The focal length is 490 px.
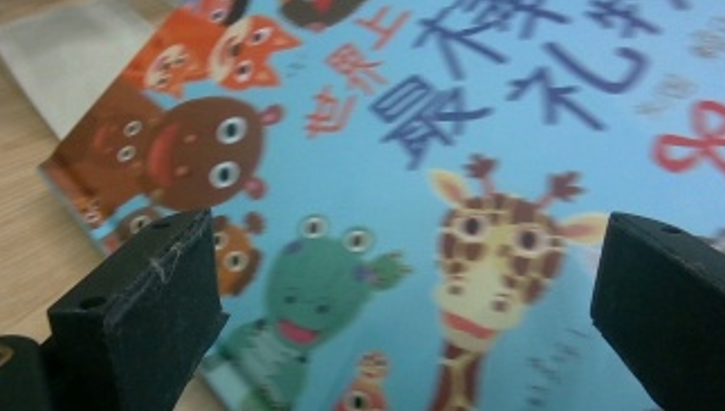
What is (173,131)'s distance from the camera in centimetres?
18.1

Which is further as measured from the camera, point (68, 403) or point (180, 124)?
point (180, 124)

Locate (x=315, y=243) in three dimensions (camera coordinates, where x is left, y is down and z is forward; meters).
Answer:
(0.013, 0.011, 0.136)

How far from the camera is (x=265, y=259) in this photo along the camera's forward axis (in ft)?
0.461

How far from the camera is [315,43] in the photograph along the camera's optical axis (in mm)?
164

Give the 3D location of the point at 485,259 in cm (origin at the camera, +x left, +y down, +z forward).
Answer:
(-3.0, 1.3, 11.9)

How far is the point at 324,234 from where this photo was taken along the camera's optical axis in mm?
137

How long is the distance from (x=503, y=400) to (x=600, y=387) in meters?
0.020

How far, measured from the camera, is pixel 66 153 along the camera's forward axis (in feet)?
0.646

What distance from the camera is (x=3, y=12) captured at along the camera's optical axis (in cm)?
30.3

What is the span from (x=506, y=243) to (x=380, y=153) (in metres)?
0.045

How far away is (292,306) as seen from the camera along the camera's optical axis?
13.1 cm

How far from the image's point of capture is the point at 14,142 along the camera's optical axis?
0.221 meters

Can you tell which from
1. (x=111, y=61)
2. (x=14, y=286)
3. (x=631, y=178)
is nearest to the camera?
(x=631, y=178)

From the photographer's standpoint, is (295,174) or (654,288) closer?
(654,288)

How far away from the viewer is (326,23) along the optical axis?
0.166 meters

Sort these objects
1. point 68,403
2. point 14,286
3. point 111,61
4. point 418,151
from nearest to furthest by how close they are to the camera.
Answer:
point 68,403, point 418,151, point 14,286, point 111,61

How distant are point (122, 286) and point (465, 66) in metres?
0.114

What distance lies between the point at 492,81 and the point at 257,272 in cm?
8.7

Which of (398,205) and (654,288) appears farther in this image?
(398,205)

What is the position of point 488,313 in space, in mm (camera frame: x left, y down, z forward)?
(-30, 26, 117)

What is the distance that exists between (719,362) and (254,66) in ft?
0.494

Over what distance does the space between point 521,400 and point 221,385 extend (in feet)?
0.289
